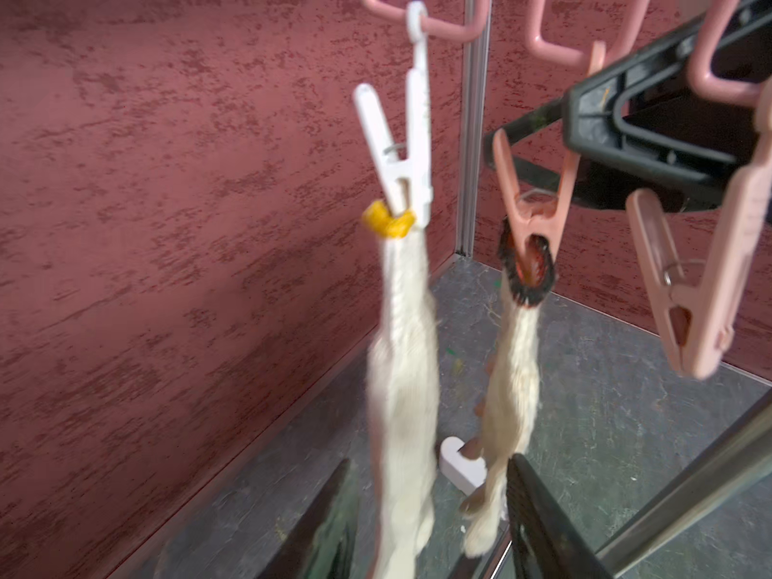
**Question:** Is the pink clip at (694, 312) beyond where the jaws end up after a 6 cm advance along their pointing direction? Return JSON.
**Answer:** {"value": false}

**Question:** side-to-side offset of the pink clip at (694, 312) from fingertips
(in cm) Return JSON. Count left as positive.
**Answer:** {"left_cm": -8.5}

